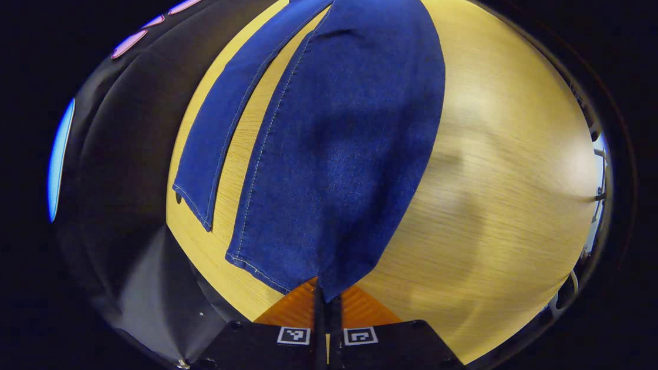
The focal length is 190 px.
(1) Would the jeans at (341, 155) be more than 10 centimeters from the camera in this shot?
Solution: Yes.
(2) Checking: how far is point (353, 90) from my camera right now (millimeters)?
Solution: 132 millimeters or so.
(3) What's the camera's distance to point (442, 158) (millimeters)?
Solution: Depth: 104 millimeters.
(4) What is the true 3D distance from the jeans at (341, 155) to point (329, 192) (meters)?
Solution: That's roughly 0.031 meters.
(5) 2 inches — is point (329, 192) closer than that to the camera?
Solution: No.
